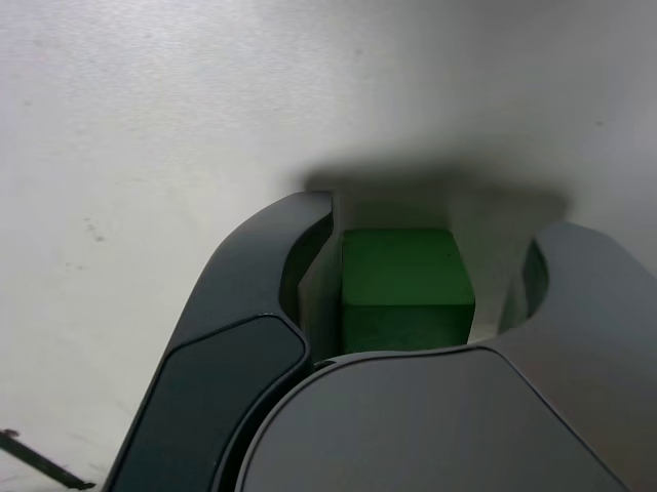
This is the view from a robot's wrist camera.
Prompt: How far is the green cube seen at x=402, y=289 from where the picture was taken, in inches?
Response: ~4.4 in

